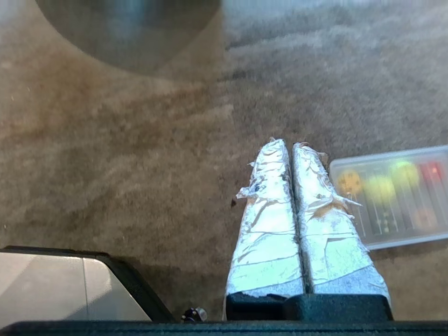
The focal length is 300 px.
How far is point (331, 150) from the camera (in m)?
0.706
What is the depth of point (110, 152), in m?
0.704
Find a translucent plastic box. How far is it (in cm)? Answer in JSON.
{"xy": [408, 185], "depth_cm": 62.5}
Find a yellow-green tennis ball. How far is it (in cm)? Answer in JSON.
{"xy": [379, 185], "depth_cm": 62.6}
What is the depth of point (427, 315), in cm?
60.1
